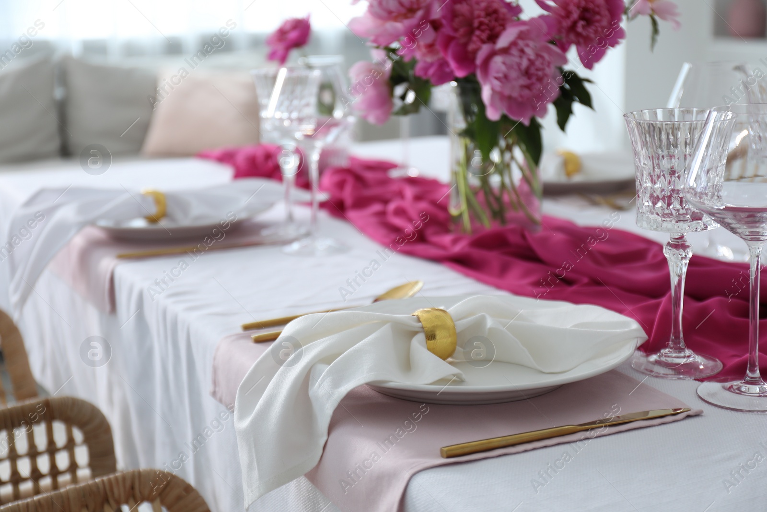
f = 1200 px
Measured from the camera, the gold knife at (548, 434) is 0.974 metres away.
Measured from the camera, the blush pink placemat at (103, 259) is 1.625 metres away.
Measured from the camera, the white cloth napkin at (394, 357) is 1.034 metres away.
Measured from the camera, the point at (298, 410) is 1.025 metres away.
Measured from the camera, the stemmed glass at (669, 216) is 1.100 metres away.
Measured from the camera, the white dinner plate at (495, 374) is 1.056 metres away.
